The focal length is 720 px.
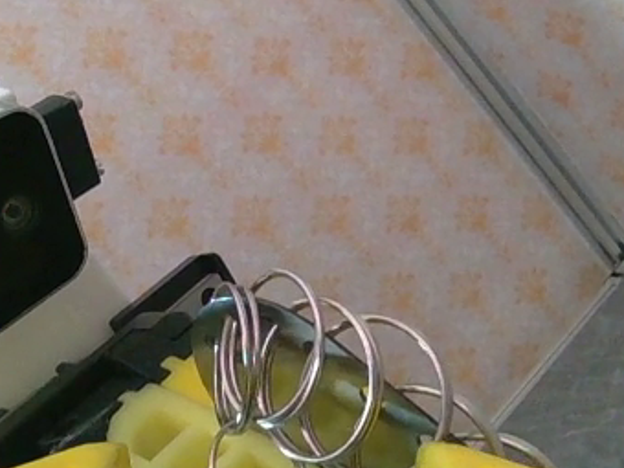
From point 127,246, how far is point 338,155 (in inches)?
10.42

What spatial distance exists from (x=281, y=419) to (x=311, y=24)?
2.540 ft

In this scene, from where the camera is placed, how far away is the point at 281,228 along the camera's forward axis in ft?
2.688

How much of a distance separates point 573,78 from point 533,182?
16.6 cm

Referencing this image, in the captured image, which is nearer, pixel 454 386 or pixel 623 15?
pixel 623 15

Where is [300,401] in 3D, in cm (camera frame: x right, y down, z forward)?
(-0.2, 2.5, 10.7)

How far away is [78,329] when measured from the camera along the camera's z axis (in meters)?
0.170

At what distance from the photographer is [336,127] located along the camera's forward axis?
84.2cm

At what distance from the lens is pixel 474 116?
0.899 metres

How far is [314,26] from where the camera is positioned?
83.4 cm

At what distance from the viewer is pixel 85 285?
168 millimetres

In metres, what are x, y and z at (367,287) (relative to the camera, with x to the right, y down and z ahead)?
(0.065, 0.062, 0.854)

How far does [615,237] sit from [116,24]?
26.14 inches

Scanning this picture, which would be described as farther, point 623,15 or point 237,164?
point 237,164

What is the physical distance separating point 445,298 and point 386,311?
7.9 centimetres

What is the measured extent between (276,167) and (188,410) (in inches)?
27.19

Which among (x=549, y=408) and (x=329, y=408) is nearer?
(x=329, y=408)

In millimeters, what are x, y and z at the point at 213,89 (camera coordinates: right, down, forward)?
(-111, -163, 796)

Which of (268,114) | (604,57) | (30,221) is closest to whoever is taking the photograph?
(30,221)

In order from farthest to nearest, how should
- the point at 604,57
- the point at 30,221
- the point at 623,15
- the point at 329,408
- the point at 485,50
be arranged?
the point at 485,50 > the point at 604,57 > the point at 623,15 > the point at 30,221 > the point at 329,408

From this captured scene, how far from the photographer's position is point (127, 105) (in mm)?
764

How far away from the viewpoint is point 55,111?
154 mm

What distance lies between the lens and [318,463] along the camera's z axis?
0.106m
